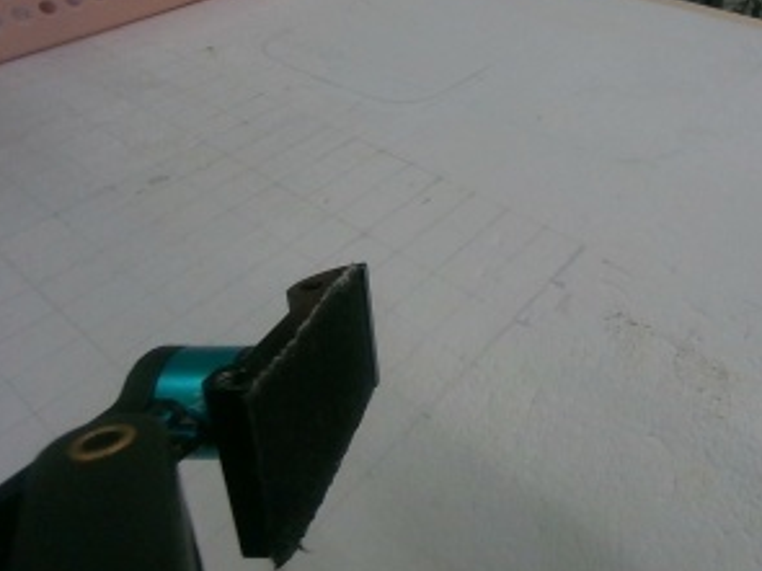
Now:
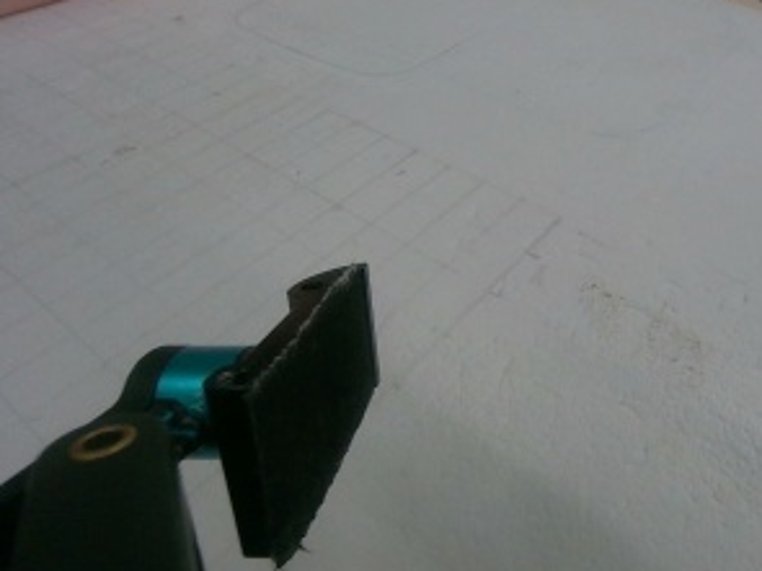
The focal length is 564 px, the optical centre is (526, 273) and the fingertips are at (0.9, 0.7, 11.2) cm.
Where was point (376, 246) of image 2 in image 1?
[402, 275]
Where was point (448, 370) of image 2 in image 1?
[476, 400]
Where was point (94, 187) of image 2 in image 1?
[130, 216]
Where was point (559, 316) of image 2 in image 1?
[585, 345]
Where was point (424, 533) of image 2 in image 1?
[456, 565]
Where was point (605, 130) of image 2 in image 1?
[627, 156]
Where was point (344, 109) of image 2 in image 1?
[370, 138]
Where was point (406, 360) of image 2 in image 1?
[435, 389]
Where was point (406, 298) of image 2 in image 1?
[434, 327]
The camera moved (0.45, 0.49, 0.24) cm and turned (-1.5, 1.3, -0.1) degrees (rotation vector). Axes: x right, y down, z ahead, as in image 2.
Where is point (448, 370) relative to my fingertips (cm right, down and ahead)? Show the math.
Same point in image 1: (476, 400)
Lens distortion: small
With the camera's turn undone = (476, 400) rotated by (1.5, -1.3, 0.1) degrees = (463, 385)
Shift in x = 463 − 448 = 15 px
Pixels from centre = 463 − 526 = -63 px
Depth = (focal length × move right − pixels from centre × move ahead) ÷ shift = (564 × 0.45 − (-63) × 0.24) ÷ 15 = (253.8 − (-15.12)) ÷ 15 = 268.92 ÷ 15 = 17.9 cm
Right of the camera = (x − centre x) × depth ÷ focal length = (448 − 526) × 17.9 ÷ 564 = -2.5 cm
Down from the camera = (y − centre y) × depth ÷ focal length = (370 − 273) × 17.9 ÷ 564 = 3.1 cm
Offset = (right, down, depth) − fingertips = (-2.5, 3.1, 17.9) − (0.9, 0.7, 11.2) = (-3.4, 2.4, 6.7) cm
Between the fingers? no
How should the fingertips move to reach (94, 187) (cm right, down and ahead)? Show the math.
Same point in image 1: (130, 216)
Lens distortion: small
With the camera's turn undone = (130, 216) rotated by (1.5, -1.3, 0.1) degrees = (109, 199)
Shift in x = 109 − 94 = 15 px
Pixels from centre = 109 − 526 = -417 px
Depth = (focal length × move right − pixels from centre × move ahead) ÷ shift = (564 × 0.45 − (-417) × 0.24) ÷ 15 = (253.8 − (-100.08)) ÷ 15 = 353.88 ÷ 15 = 23.6 cm
Right of the camera ≈ -18.3 cm
Down from the camera ≈ -3.6 cm
Offset = (right, down, depth) − fingertips = (-18.3, -3.6, 23.6) − (0.9, 0.7, 11.2) = (-19.2, -4.3, 12.4) cm
Between the fingers? no
